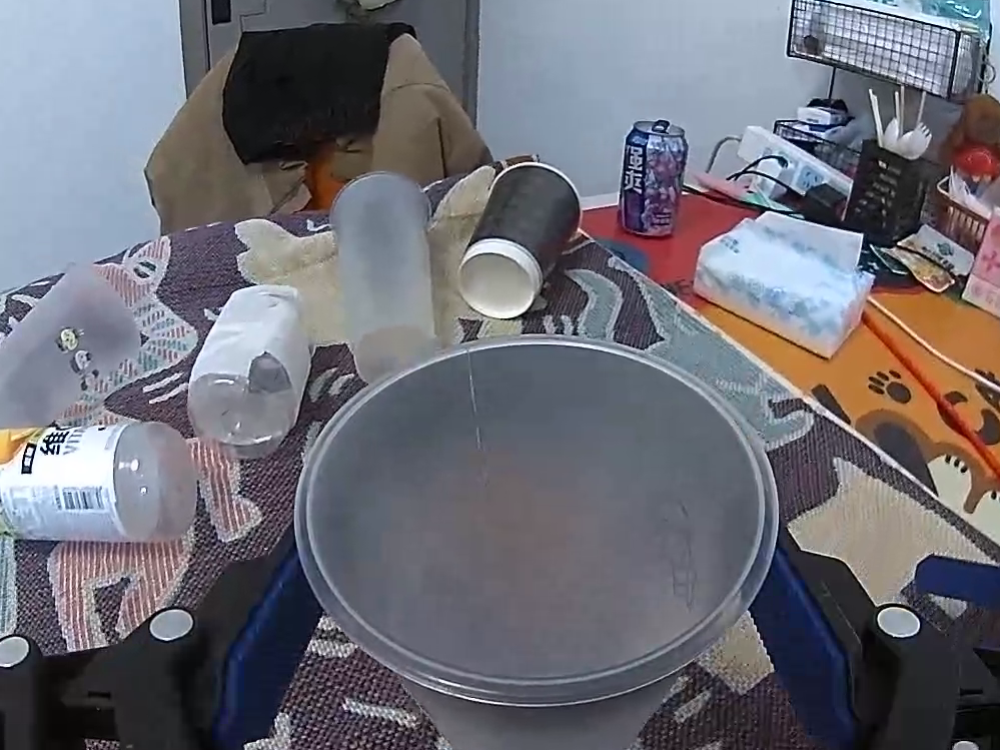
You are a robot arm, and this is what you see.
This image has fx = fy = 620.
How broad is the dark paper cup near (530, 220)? 67 mm.
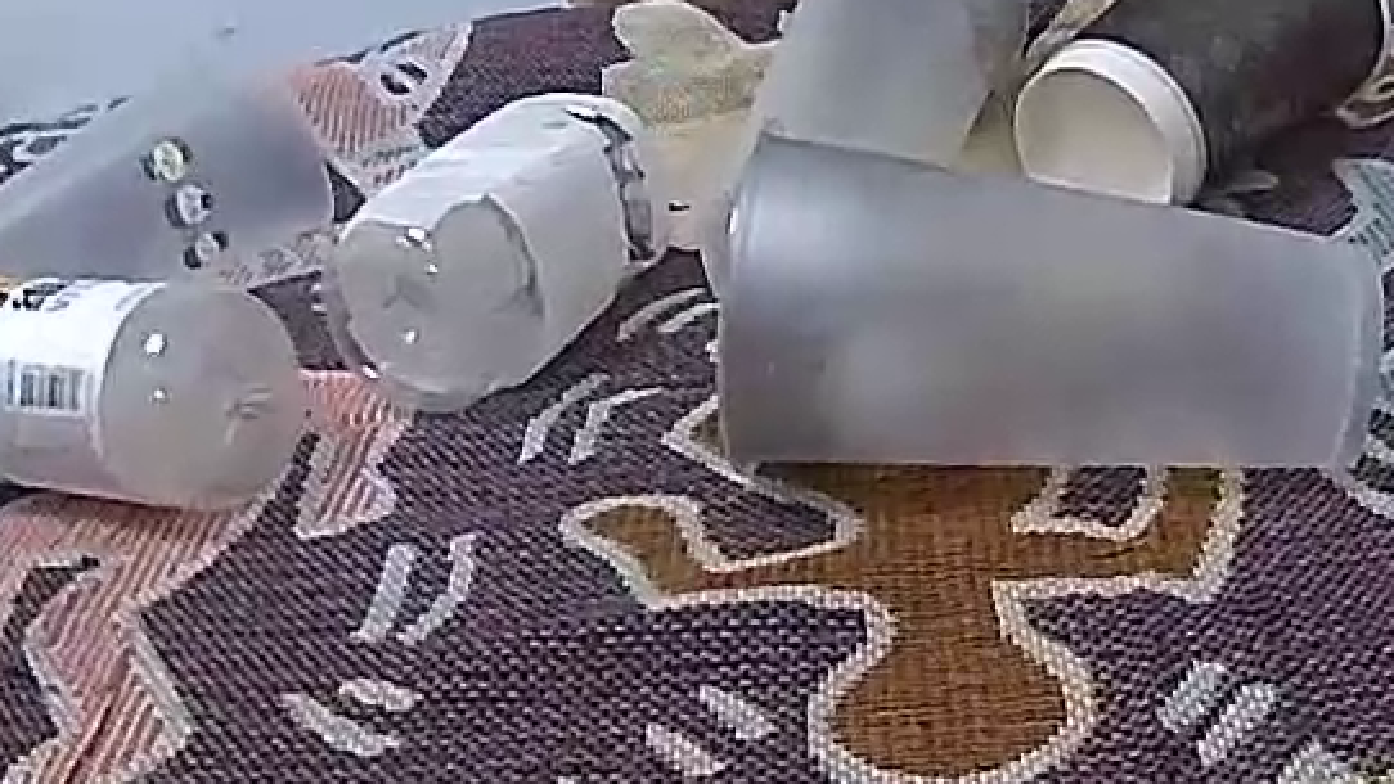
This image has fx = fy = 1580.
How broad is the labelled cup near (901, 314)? 65 mm.
